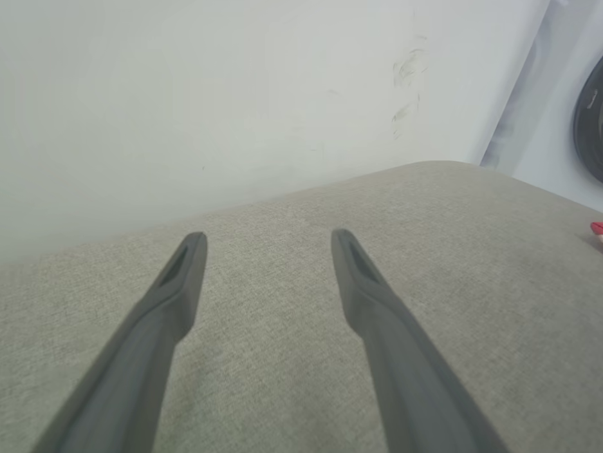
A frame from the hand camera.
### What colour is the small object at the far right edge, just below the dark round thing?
Red, with some white

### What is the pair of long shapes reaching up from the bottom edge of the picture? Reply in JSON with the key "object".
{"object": "gripper fingers"}

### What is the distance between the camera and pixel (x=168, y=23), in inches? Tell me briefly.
About 13.4 inches from the camera.

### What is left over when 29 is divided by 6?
Five

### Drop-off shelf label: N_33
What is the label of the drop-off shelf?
The drop-off shelf is labelled N_33.

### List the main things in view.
Two gripper fingers, a speckled grey surface, a marked white wall, a dark round object, a small red and white object

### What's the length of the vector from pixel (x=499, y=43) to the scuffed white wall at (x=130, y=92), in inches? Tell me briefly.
approx 33.8 inches

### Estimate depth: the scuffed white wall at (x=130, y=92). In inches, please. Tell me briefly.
About 13.8 inches from the camera.

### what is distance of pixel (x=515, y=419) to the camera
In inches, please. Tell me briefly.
5.8 inches from the camera.

